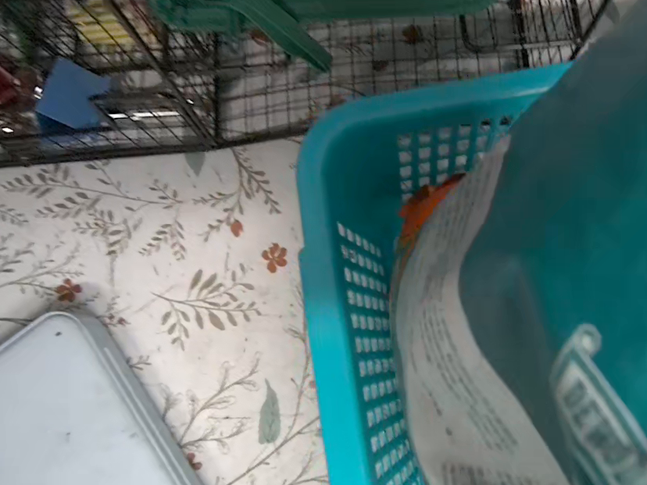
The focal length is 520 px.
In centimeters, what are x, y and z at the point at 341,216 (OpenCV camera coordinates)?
(1.1, -1.2, 26.0)

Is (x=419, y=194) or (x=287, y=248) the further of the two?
(x=287, y=248)

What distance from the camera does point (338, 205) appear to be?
10.24 inches

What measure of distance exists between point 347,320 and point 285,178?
14.9 cm

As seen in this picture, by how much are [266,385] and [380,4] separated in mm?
218

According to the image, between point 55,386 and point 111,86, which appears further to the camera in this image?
point 111,86

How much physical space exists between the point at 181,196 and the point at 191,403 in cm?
12.5

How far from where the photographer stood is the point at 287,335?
1.120ft

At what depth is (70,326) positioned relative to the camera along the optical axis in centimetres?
33.0

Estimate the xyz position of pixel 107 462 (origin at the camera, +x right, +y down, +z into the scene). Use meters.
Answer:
(-0.112, 0.111, 0.310)

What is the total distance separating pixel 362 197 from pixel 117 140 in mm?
185

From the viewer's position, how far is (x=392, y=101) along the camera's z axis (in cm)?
25.5

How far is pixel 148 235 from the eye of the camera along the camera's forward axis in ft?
1.21

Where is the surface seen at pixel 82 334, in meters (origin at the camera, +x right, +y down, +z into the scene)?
(-0.132, 0.049, 0.329)

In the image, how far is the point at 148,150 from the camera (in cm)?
37.6

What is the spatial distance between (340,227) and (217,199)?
0.442 ft

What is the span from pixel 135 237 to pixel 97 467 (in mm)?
131

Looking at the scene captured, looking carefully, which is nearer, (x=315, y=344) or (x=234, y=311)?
(x=315, y=344)

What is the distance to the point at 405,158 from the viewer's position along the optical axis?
11.08 inches

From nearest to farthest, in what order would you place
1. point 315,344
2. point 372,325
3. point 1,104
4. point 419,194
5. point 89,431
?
point 315,344 → point 372,325 → point 419,194 → point 89,431 → point 1,104

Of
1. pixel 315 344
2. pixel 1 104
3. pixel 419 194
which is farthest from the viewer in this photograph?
pixel 1 104

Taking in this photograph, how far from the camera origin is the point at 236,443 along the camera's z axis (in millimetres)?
332

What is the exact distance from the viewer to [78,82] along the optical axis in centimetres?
36.6
